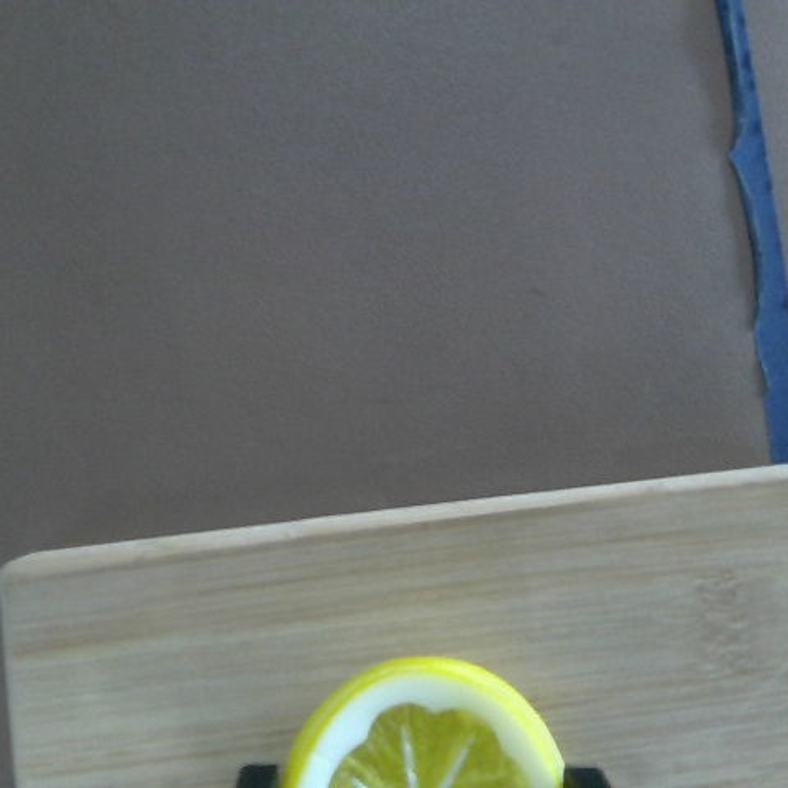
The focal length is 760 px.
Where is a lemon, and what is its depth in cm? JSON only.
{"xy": [422, 721], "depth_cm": 14.6}
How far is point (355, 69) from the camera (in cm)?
18.9
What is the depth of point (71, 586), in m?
0.167
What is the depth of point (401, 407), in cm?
18.5
